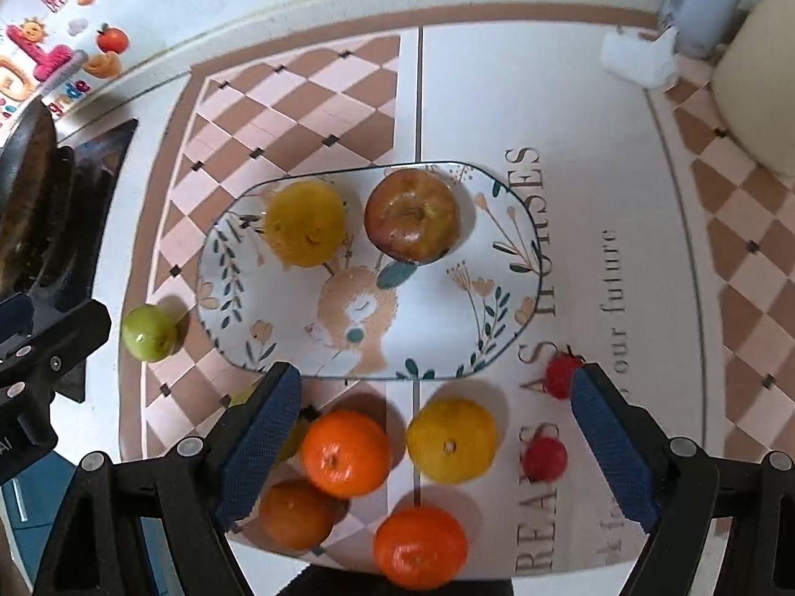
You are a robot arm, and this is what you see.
[request] If the small red fruit @ (x=546, y=456) is going to bump into the reddish-brown apple by moving sideways, it has to move which way in the picture, left or right? Answer in JSON.
[reply] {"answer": "left"}
[request] Trimming the picture strip by strip from its bottom, does the small red fruit @ (x=546, y=456) survive longer than the reddish-brown apple? Answer in JSON.
[reply] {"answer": "no"}
[request] Suppose the reddish-brown apple gets towed away from the small red fruit @ (x=546, y=456). Which side of the reddish-brown apple is at the back, left or right? Answer in JSON.
[reply] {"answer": "right"}
[request] Which would need the larger protective sleeve, the small red fruit @ (x=546, y=456) or the yellow citrus fruit @ (x=453, y=437)? Answer in JSON.
[reply] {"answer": "the yellow citrus fruit"}
